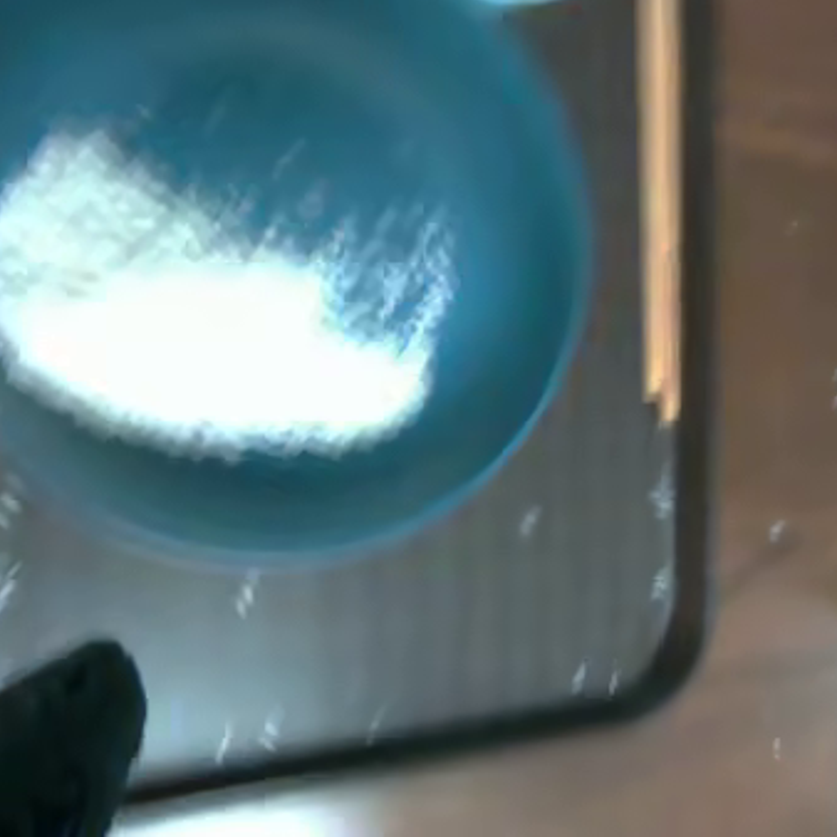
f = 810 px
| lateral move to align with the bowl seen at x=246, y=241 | Left by 9 centimetres |
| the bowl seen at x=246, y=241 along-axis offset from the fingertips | 20 centimetres |
